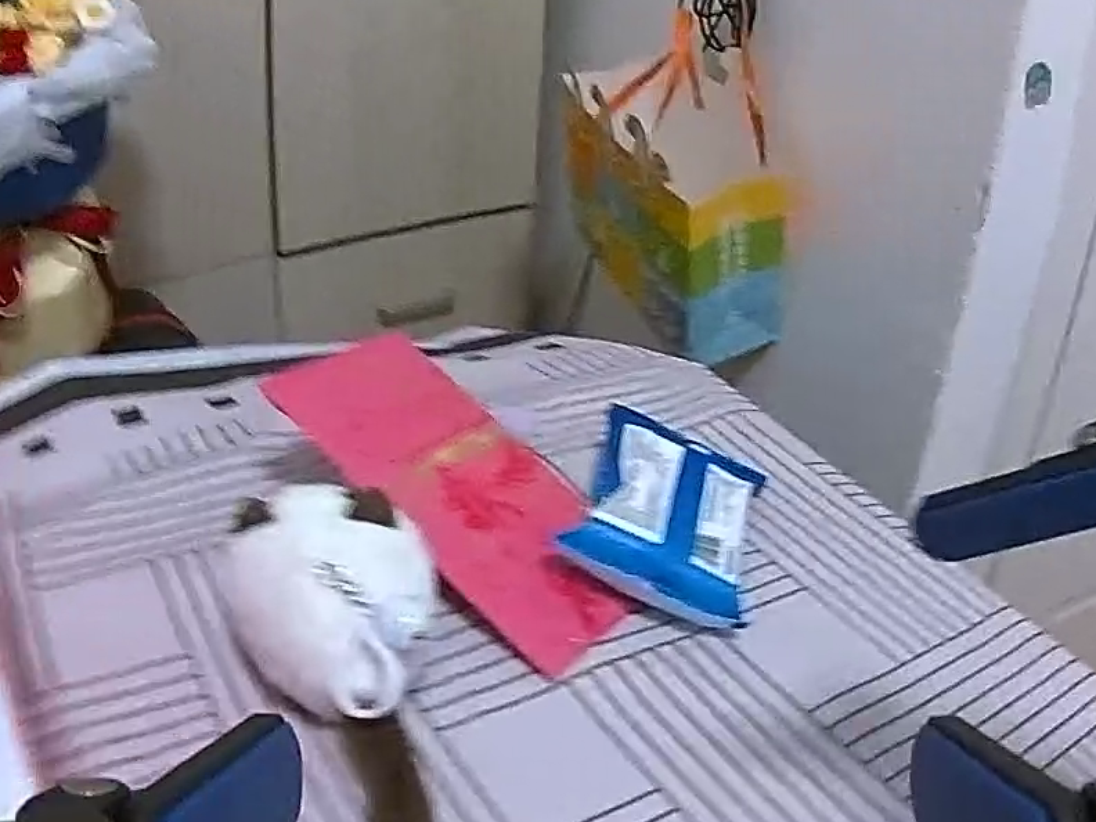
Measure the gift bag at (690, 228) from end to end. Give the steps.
Actual span ~ 28.7 cm
Edge pixels: (642, 67), (730, 360)
Span in pixels = sqrt((730 - 642)**2 + (360 - 67)**2) = 306 px
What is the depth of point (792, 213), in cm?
90.9
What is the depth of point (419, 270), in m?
1.233
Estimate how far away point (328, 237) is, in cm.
113.4
